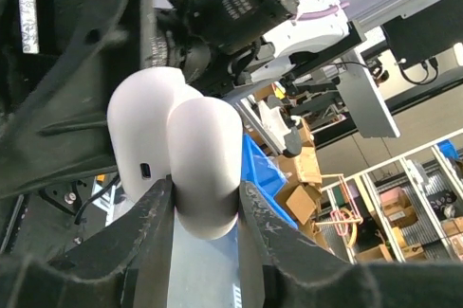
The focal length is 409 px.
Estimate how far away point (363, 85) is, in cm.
105.5
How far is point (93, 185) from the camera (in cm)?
56.6
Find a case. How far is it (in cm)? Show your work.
Location: (203, 158)
Edge pixels: (171, 171), (241, 166)
Apparent size = √((241 - 171)² + (171 - 166)²) = 70 px
Real size ≈ 2.2 cm
Distance from the camera = focal length × real size / apparent size = 409 × 2.2 / 70 = 12.9 cm
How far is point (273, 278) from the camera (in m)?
0.063
